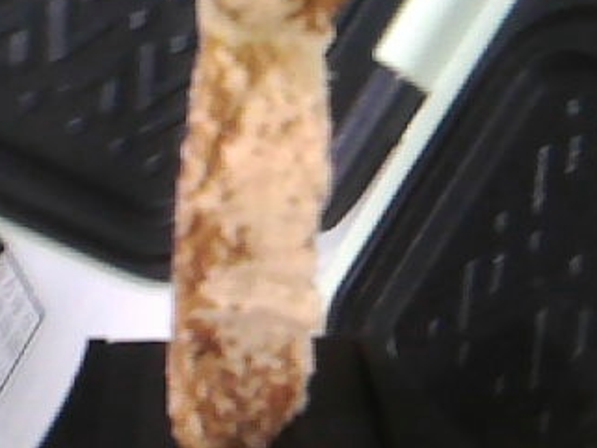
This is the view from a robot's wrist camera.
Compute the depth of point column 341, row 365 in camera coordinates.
Around 11.1 centimeters

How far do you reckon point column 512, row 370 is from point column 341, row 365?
Around 12.0 centimeters

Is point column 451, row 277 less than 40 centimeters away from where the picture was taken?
Yes

